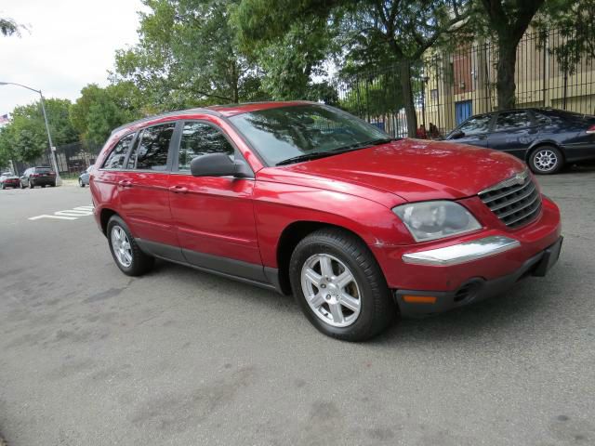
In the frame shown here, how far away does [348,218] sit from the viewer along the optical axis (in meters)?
2.86

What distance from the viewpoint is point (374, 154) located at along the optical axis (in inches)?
141

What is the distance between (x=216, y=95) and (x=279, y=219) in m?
25.7

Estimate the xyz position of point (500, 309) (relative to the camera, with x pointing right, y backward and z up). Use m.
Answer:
(1.43, -3.31, -0.61)

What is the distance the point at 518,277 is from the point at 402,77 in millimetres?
13532

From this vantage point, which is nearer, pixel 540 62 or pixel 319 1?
pixel 319 1

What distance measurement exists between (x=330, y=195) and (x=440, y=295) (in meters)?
0.89

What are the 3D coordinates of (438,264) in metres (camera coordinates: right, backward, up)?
(0.79, -2.64, -0.23)

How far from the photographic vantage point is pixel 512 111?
32.8 feet

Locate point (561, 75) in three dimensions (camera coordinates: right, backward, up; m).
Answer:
(11.36, -20.25, 6.33)

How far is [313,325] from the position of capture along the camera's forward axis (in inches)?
135

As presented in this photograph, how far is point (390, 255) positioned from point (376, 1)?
522 inches

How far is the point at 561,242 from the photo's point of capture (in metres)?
3.22

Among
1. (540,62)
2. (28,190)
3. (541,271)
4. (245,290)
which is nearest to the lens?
(541,271)

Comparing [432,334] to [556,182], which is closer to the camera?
[432,334]

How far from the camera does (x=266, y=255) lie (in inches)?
137

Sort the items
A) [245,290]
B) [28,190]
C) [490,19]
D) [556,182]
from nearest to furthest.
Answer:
[245,290] → [556,182] → [490,19] → [28,190]

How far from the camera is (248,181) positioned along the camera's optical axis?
351cm

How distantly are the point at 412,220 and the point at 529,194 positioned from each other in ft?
3.38

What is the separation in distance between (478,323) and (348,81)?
14999mm

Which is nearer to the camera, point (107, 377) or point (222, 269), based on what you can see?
point (107, 377)

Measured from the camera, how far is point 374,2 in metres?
14.1

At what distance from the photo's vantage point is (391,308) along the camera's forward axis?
2967mm
